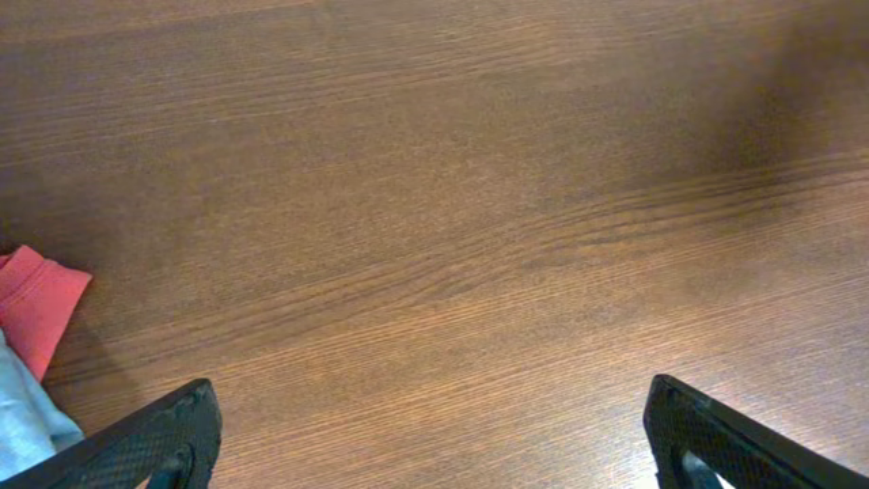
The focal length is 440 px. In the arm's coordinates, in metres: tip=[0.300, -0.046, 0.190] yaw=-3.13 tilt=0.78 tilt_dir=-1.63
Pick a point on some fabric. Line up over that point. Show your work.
Fabric: at (41, 285)
Spot straight below the gripper: (411, 396)
Offset right in the image: about -0.233 m
Offset up in the image: about 0.063 m
Image right, in the arm's axes = (cos(yaw), sin(yaw)) = (cos(-3.13), sin(-3.13)) = (-1.000, -0.012)
Image up, in the arm's axes = (-sin(yaw), cos(yaw)) = (0.012, -1.000)
Move = offset right * image right + offset up * image up = -0.233 * (-1.000, -0.012) + 0.063 * (0.012, -1.000) = (0.234, -0.060) m
Goal = tip + move = (0.300, -0.046) + (0.234, -0.060) = (0.534, -0.106) m
Length of the move = sqrt(0.234^2 + (-0.060)^2) = 0.242 m
Lined up to begin with (within 0.02 m)? 0.242 >= 0.02, so no
